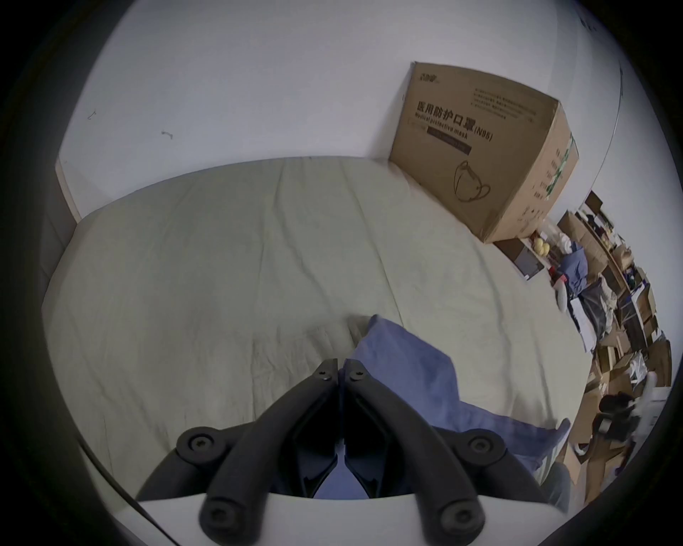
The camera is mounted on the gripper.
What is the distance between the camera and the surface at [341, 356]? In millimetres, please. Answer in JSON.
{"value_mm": 251}
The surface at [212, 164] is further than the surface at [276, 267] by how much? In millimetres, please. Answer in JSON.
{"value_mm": 253}
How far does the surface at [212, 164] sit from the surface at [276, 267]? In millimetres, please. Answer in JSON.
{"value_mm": 598}
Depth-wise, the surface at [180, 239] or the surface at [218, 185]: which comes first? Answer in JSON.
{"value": "surface at [180, 239]"}
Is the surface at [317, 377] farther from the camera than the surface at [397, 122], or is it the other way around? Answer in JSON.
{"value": "surface at [397, 122]"}
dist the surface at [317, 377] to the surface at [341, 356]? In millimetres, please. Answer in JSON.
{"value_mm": 174}
